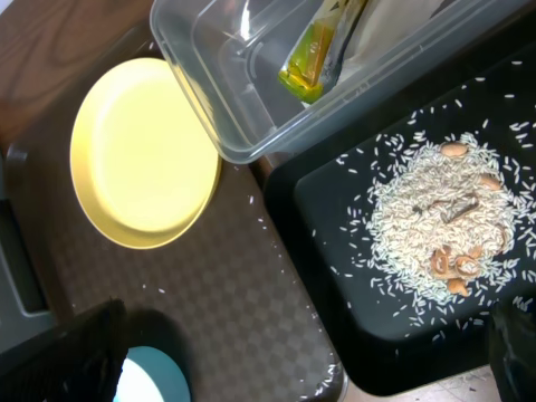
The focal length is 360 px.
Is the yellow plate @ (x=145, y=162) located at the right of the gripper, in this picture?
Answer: No
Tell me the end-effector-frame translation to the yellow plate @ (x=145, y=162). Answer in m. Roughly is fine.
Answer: Left 0.16 metres / down 0.05 metres / forward 0.28 metres
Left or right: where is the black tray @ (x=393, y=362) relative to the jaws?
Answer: Right
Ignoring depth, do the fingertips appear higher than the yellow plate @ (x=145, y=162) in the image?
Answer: No
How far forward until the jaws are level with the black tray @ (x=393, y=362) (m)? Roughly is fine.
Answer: About 0.14 metres
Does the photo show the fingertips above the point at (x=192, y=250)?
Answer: No
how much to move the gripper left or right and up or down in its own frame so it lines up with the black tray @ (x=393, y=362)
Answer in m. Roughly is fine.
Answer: Right 0.07 metres / down 0.16 metres
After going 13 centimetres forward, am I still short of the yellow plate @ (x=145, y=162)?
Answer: Yes
